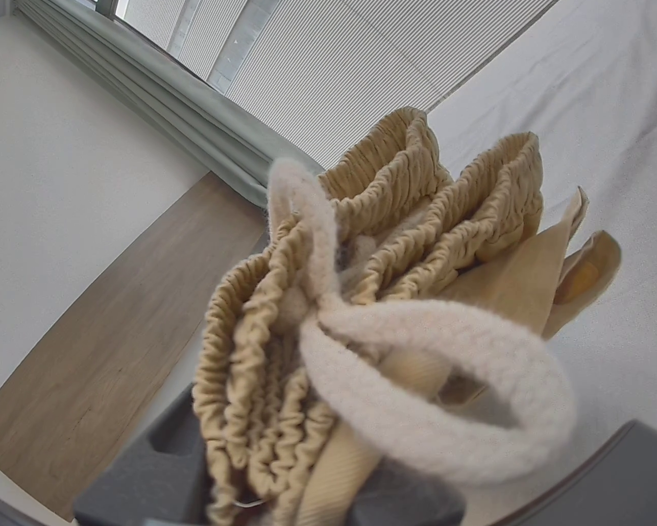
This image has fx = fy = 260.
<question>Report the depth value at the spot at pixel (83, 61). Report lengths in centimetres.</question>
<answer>approx. 74.0 centimetres</answer>
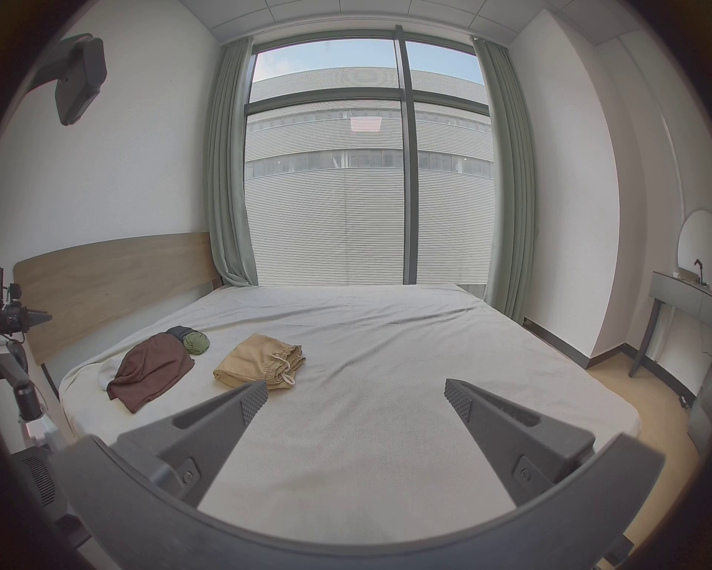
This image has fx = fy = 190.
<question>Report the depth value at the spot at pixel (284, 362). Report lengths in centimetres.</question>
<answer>approx. 51.5 centimetres</answer>
